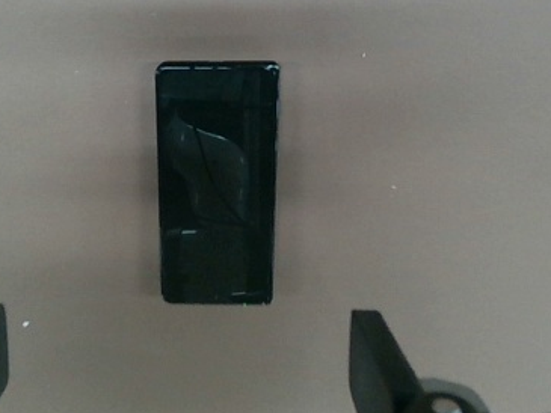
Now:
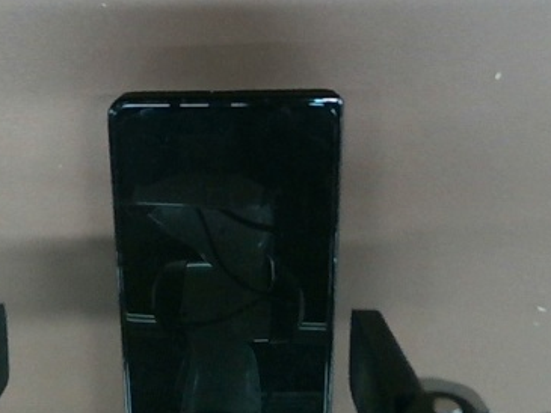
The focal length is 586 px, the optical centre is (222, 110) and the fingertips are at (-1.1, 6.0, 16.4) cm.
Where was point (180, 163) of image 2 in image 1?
[194, 100]
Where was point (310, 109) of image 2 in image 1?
[264, 72]
